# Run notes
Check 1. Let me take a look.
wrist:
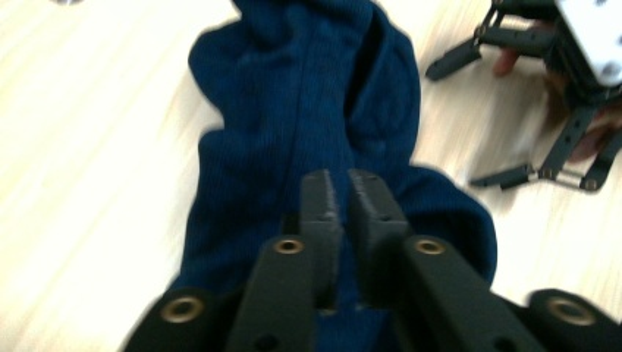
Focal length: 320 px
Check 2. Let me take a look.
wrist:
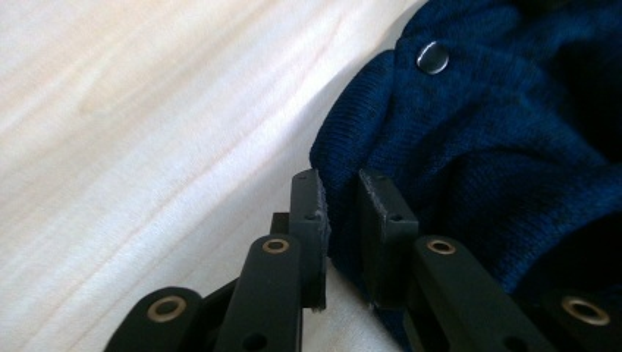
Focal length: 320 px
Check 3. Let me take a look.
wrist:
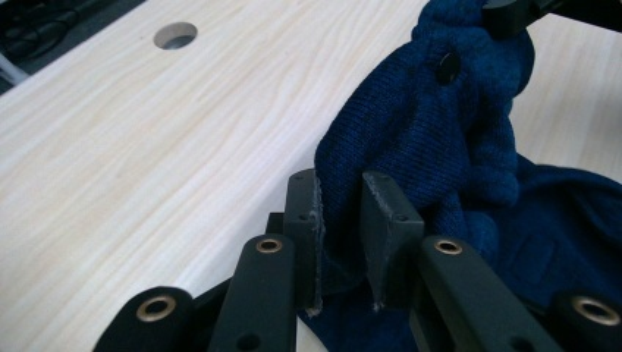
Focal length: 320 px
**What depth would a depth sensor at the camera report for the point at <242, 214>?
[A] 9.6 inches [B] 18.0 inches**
[A]

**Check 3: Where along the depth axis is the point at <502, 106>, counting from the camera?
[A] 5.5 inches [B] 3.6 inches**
[A]

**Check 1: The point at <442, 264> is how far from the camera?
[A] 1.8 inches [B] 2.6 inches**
[B]

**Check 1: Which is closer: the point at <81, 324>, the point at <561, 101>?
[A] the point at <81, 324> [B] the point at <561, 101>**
[A]

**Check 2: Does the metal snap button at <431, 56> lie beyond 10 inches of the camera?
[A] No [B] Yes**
[A]

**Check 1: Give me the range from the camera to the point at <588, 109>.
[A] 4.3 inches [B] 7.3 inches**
[B]

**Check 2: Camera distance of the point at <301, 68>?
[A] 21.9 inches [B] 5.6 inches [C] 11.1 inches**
[B]

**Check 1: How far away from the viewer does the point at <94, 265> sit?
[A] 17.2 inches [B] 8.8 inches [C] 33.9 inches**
[B]

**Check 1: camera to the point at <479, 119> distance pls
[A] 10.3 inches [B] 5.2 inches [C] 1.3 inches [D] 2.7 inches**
[A]

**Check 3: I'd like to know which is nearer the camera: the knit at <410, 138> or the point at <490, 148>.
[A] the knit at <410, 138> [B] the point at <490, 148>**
[A]

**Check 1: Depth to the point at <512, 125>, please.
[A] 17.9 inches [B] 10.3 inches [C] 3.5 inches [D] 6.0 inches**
[B]

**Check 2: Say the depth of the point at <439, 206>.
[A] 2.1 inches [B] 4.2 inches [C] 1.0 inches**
[B]

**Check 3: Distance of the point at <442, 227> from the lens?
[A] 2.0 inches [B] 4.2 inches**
[B]

